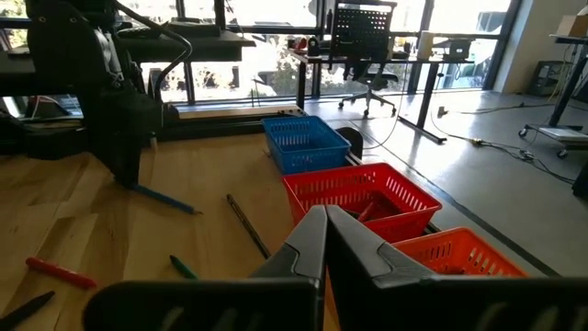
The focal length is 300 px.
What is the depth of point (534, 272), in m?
1.395
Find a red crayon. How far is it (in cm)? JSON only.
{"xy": [35, 263], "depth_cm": 29.1}
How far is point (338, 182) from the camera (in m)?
0.394
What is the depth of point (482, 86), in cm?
449.9
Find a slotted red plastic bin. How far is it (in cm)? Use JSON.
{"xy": [368, 188], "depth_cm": 41.2}
